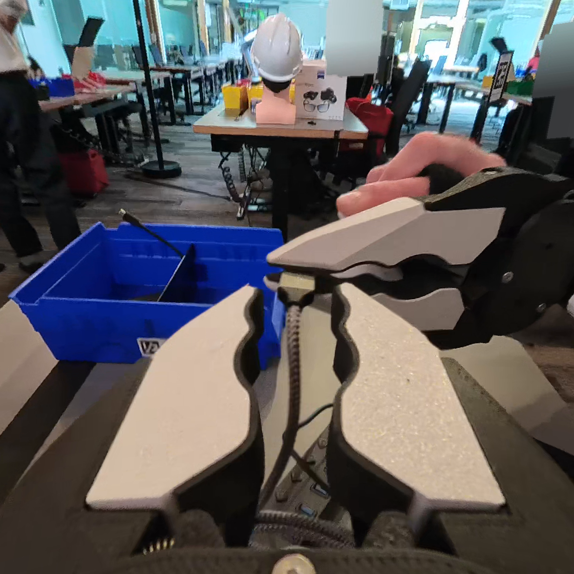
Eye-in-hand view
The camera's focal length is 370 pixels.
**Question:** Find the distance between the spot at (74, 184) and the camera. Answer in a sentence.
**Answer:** The spot at (74, 184) appears at a camera distance of 321 centimetres.

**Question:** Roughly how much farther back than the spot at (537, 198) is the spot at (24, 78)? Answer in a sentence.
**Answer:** The depth gap between the spot at (537, 198) and the farther spot at (24, 78) is 164 centimetres.

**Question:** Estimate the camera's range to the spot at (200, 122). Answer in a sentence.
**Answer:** The depth of the spot at (200, 122) is 176 centimetres.

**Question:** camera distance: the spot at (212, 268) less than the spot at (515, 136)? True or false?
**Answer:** true

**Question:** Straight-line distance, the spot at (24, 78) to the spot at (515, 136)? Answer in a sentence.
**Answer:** Going straight from the spot at (24, 78) to the spot at (515, 136) covers 419 centimetres.

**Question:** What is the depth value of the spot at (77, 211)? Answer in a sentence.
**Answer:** The z-distance from the camera to the spot at (77, 211) is 296 centimetres.

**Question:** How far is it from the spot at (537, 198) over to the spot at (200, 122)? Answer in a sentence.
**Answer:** The distance of the spot at (537, 198) from the spot at (200, 122) is about 181 centimetres.

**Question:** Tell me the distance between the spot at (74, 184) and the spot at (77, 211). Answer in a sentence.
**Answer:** The real-world distance between the spot at (74, 184) and the spot at (77, 211) is approximately 39 centimetres.

